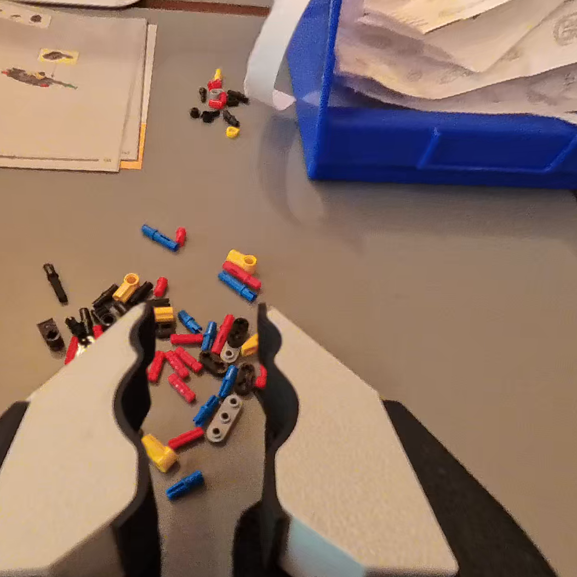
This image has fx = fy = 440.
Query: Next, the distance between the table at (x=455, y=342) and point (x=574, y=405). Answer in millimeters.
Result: Just about 59 millimeters.
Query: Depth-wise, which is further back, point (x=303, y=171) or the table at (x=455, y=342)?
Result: It's point (x=303, y=171).
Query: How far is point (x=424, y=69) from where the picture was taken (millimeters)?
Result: That's 291 millimeters.
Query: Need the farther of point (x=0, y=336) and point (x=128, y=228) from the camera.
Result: Point (x=128, y=228) is the farther one.
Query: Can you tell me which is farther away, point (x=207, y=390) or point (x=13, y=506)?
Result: Point (x=207, y=390) is further away.
